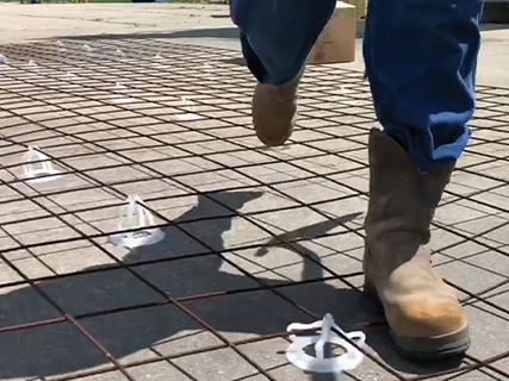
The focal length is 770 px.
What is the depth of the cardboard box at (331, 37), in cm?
371.3
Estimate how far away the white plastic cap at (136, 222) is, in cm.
138.2
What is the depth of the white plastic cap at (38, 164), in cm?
176.1
